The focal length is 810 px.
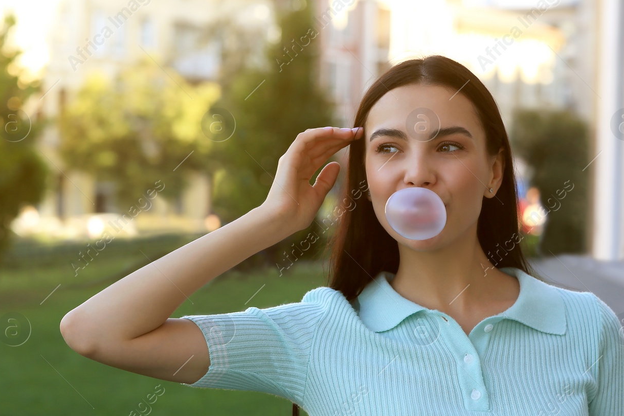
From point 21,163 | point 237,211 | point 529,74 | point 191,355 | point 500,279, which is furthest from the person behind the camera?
point 529,74

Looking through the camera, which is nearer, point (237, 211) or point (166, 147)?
point (237, 211)

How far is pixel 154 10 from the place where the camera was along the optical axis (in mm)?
27933

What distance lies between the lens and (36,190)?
1327 cm

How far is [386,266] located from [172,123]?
23741mm

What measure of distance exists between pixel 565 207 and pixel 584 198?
47cm

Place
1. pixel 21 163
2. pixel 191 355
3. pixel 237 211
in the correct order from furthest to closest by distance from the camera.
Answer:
1. pixel 237 211
2. pixel 21 163
3. pixel 191 355

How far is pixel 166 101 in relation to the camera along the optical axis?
25.2m

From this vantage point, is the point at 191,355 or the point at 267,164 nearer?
the point at 191,355

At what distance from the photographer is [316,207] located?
1714 millimetres

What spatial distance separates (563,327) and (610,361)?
0.12 m

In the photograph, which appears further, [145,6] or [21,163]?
[145,6]

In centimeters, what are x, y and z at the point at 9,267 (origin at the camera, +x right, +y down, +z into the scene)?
(-579, 114, 1545)

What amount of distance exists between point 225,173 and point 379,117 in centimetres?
1758

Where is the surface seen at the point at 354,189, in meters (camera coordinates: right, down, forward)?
(0.10, -0.04, 1.89)

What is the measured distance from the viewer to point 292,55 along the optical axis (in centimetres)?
1578

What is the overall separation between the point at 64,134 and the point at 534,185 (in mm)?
16399

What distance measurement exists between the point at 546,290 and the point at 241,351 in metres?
0.71

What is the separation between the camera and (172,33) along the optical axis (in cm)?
2784

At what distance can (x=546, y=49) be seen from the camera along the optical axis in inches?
861

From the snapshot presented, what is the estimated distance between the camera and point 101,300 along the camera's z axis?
1510mm

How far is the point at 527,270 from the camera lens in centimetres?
199

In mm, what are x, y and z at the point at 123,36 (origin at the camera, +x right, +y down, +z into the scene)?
(-6443, -5848, 27688)
